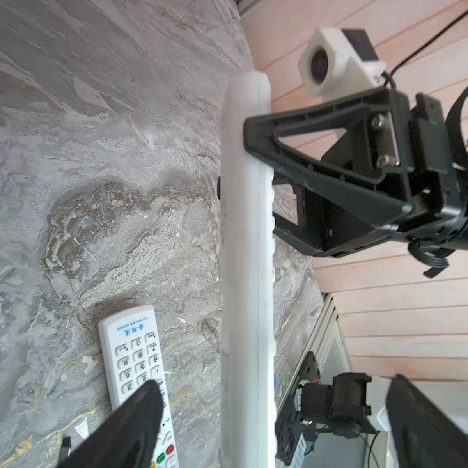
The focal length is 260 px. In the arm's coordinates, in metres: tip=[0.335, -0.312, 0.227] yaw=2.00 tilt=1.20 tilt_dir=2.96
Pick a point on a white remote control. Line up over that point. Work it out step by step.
White remote control: at (129, 338)
Where the gripper would land: (39, 378)
Offset right in the image ≈ 0.052 m
Offset up in the image ≈ 0.029 m
Image right, in the arm's axes = (cos(yaw), sin(yaw)) = (cos(2.00), sin(2.00)) = (-0.416, 0.909)
Image up, in the arm's axes = (-sin(yaw), cos(yaw)) = (-0.909, -0.416)
Move = offset right × image right + offset up × image up = 0.052 × (-0.416, 0.909) + 0.029 × (-0.909, -0.416) = (-0.048, 0.035) m
Target = tip + move = (0.335, -0.312) + (-0.048, 0.035) = (0.287, -0.277) m
Length of the move = √((-0.048)² + 0.035²) = 0.059 m
Already lined up (within 0.02 m)? 0.059 ≥ 0.02, so no
